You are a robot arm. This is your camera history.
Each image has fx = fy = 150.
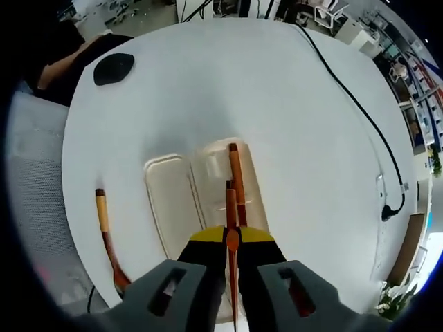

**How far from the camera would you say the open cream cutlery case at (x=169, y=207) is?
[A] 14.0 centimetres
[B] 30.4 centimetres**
[A]

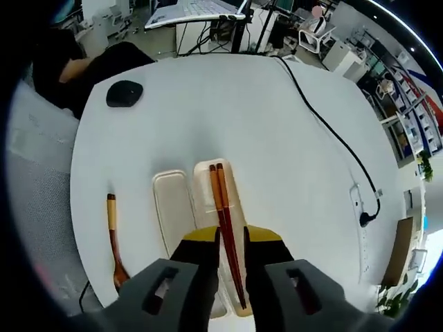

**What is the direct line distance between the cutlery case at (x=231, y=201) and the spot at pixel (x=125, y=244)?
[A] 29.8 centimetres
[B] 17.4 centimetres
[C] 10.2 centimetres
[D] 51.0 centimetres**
[B]

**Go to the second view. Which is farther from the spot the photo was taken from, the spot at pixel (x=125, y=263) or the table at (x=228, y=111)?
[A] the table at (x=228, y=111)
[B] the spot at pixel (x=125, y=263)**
[A]

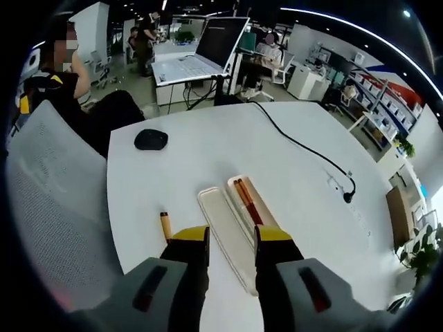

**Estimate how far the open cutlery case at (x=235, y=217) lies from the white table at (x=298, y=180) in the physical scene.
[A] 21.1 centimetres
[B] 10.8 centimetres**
[A]

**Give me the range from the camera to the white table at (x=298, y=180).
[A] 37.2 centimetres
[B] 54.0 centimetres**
[A]

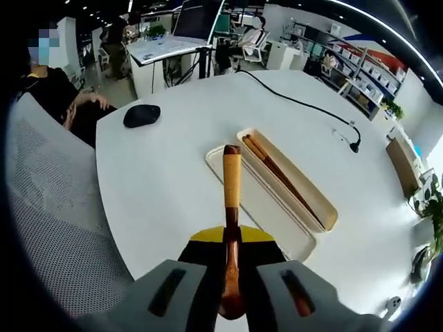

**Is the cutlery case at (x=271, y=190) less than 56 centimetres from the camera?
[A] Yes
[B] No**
[A]

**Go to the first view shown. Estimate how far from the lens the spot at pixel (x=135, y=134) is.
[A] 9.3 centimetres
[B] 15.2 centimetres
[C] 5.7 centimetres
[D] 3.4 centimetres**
[B]

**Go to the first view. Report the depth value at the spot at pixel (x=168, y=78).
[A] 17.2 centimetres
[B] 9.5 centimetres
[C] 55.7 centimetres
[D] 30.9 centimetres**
[A]

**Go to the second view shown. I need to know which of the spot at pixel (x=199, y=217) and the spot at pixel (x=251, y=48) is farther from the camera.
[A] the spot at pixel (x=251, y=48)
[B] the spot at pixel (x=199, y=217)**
[A]

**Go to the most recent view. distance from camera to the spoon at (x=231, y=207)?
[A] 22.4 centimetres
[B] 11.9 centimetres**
[B]

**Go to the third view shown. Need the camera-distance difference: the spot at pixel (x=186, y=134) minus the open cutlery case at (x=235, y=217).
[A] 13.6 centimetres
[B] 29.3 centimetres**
[A]

